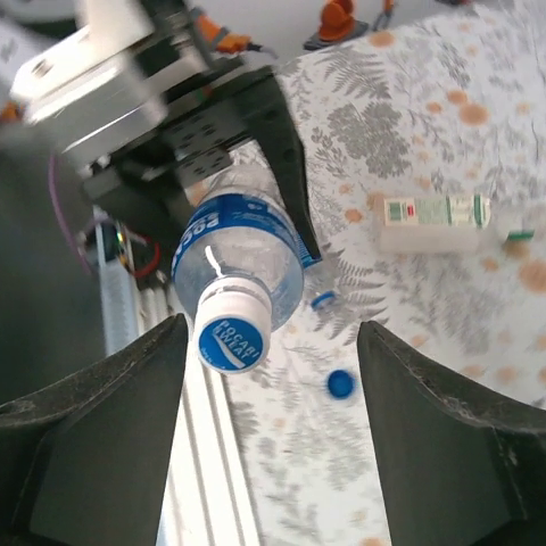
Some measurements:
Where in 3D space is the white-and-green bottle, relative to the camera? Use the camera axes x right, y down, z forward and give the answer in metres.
(0.181, -0.054, 0.497)

